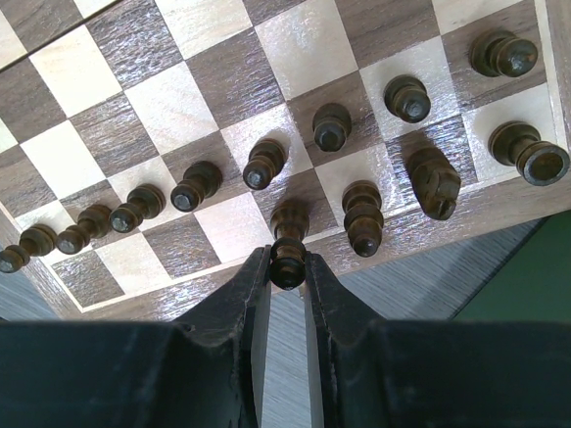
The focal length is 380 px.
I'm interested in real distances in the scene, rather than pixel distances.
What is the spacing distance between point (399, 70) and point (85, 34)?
0.122 meters

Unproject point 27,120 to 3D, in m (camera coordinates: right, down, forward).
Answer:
(-0.114, -0.041, 0.171)

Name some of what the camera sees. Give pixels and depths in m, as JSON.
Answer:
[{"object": "board", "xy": [96, 89], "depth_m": 0.160}, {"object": "placed neighbour", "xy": [361, 217], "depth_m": 0.134}]

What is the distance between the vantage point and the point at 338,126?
0.420 feet

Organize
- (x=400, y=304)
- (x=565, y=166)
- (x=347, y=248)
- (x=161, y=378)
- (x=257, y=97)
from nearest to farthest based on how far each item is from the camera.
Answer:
(x=161, y=378)
(x=565, y=166)
(x=257, y=97)
(x=347, y=248)
(x=400, y=304)

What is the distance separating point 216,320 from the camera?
8.0cm

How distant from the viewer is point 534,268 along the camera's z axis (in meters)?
0.171

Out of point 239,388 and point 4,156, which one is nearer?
point 239,388

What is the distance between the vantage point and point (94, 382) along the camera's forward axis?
0.103ft

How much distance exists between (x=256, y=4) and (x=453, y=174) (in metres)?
0.092

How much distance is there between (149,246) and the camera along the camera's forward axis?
0.629 feet

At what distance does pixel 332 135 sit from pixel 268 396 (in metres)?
0.205

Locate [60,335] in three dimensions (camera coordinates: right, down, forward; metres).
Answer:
(-0.020, 0.011, 0.034)

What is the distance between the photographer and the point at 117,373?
1.25 inches

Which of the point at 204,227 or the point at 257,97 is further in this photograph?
the point at 204,227

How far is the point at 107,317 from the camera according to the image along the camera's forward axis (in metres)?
0.218

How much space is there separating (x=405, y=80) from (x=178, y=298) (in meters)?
0.152

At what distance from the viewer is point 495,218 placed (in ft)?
0.525
